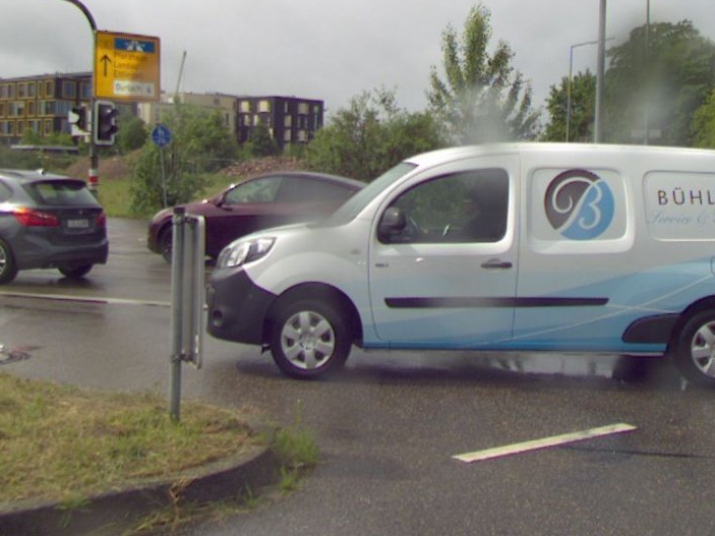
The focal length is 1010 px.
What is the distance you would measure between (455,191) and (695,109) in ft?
246

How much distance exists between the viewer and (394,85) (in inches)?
1161

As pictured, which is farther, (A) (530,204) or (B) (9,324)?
(B) (9,324)

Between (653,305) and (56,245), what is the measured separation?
8542 millimetres

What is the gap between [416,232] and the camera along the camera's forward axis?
759 cm

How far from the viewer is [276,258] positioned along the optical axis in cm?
758

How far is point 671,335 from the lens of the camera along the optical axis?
25.3 ft

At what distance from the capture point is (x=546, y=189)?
25.2 ft

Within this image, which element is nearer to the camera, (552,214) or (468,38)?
(552,214)

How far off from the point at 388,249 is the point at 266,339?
1.16 metres

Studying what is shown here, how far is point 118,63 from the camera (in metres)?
22.8

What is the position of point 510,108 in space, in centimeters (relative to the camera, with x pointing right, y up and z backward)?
(443, 448, -2910)

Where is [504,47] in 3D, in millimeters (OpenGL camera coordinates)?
(4290, 6181, -29075)

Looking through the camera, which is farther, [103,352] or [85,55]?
[85,55]

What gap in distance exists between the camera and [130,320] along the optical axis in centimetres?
1040

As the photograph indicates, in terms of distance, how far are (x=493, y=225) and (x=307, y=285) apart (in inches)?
59.0

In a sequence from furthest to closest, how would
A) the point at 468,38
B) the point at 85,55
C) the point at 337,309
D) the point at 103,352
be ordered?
the point at 468,38
the point at 85,55
the point at 103,352
the point at 337,309

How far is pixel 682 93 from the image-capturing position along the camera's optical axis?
76.7 m

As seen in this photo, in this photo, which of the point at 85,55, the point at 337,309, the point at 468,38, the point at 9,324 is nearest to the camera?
the point at 337,309

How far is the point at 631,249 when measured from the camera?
765 centimetres

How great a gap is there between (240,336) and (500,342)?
1962mm

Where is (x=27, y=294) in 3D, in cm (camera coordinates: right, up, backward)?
(-407, -30, -1248)

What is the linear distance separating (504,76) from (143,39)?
1119cm
